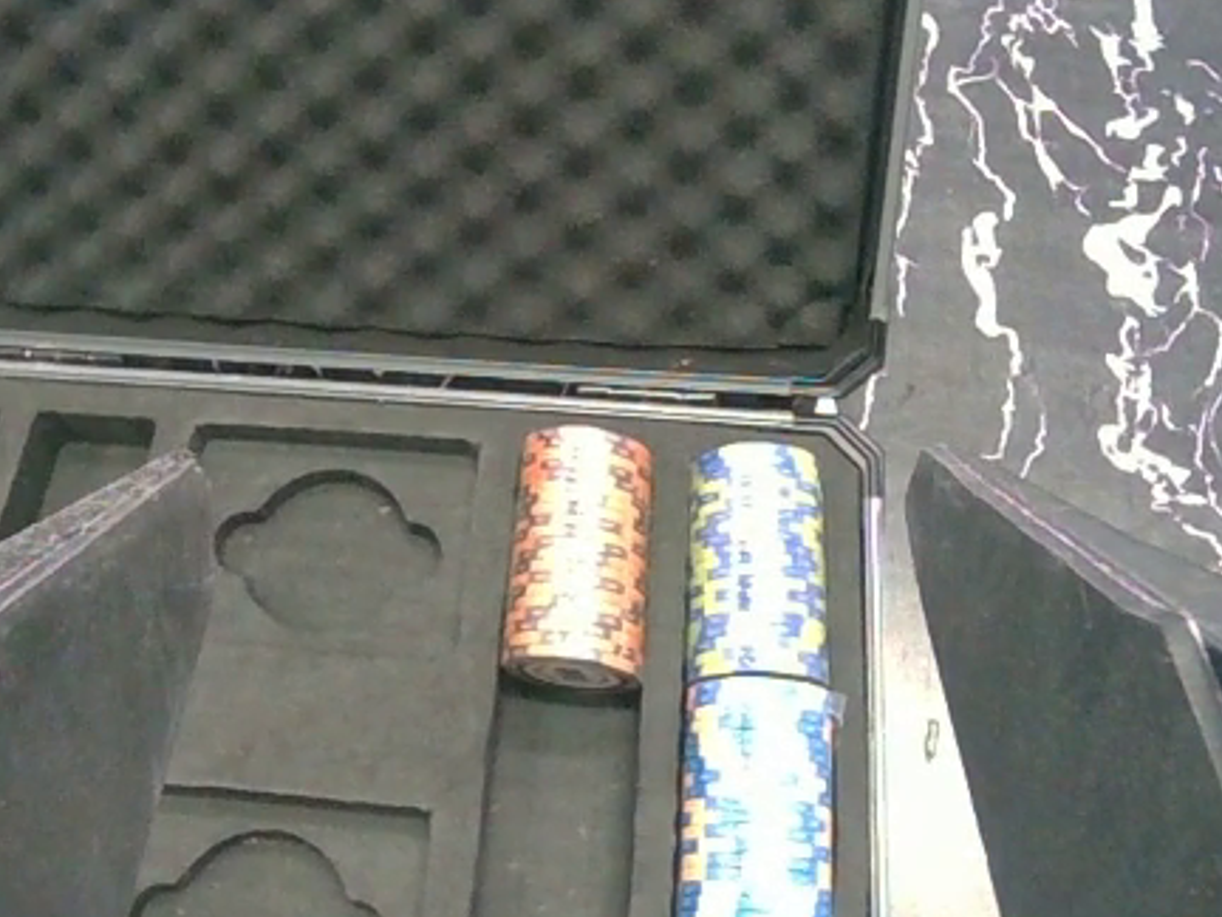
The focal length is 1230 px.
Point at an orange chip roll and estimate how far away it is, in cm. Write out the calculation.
Location: (584, 561)
Endpoints: (514, 552), (647, 564)
Apparent size = √((647 - 514)² + (564 - 552)²) = 134 px
Physical size ≈ 3.7 cm
Depth = focal length × physical size / apparent size = 1230 × 3.7 / 134 = 34.0 cm
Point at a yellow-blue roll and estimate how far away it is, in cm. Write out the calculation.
Location: (753, 561)
Endpoints: (755, 442), (760, 674)
Apparent size = √((760 - 755)² + (674 - 442)²) = 232 px
Physical size ≈ 6.5 cm
Depth = focal length × physical size / apparent size = 1230 × 6.5 / 232 = 34.5 cm
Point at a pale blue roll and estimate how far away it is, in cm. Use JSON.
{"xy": [753, 813], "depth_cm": 30.8}
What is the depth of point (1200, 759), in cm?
8.1
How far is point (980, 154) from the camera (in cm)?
48.4
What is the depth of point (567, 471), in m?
0.355
